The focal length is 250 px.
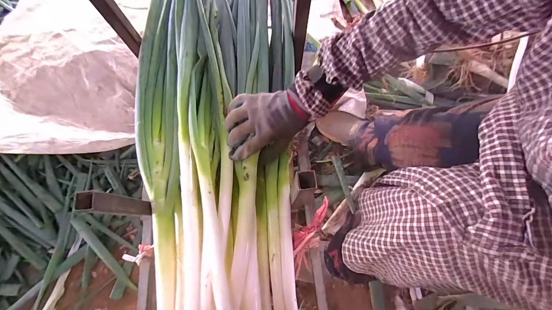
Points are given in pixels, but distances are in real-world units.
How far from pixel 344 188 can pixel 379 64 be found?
38.8 centimetres

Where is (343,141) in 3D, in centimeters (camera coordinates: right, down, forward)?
(19.8, -4.0, 73.9)

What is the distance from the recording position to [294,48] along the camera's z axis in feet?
1.729

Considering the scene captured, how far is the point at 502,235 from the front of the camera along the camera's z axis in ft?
0.748

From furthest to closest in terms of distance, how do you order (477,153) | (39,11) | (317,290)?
(39,11) > (317,290) > (477,153)

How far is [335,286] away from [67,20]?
1105 millimetres

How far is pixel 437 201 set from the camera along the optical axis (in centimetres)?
25.9

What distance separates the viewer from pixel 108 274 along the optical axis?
66.9 cm

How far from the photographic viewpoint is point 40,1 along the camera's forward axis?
2.864ft

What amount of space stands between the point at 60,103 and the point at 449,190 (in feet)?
3.036

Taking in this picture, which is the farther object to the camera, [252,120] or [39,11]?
[39,11]

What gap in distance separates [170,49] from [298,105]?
296mm

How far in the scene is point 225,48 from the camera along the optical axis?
515mm

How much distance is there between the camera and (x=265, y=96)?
422mm

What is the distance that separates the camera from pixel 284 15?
499 millimetres

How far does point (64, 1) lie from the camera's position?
839 millimetres

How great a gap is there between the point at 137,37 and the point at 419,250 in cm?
60.1

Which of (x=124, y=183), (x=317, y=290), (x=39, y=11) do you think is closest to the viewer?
(x=317, y=290)

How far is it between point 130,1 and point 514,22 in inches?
41.52

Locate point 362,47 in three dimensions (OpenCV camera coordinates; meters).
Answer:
(0.120, -0.150, 0.348)

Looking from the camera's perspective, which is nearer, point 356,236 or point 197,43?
point 356,236

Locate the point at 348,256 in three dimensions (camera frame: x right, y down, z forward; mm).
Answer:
(104, 145, 358)

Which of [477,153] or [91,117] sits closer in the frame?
[477,153]
